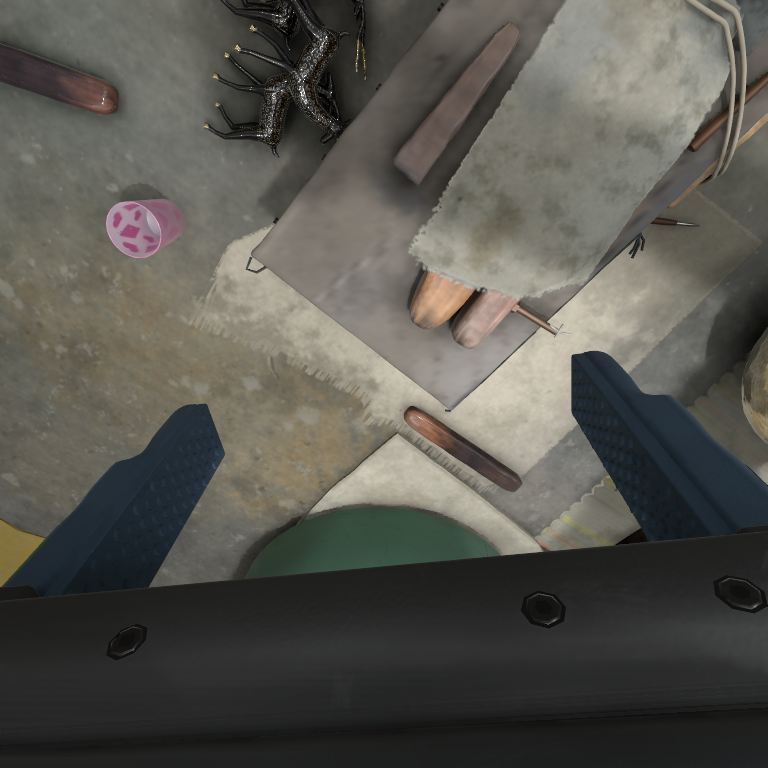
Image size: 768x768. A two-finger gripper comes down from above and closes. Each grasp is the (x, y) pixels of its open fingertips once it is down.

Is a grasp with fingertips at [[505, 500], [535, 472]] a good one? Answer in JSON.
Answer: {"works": false, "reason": "slips"}

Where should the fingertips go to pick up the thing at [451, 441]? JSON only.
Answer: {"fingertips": [[447, 460], [477, 431]]}

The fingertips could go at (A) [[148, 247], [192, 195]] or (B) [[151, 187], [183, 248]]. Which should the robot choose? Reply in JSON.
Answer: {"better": "B", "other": "blocked"}

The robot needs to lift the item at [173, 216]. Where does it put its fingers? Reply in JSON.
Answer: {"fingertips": [[142, 183], [183, 257]]}

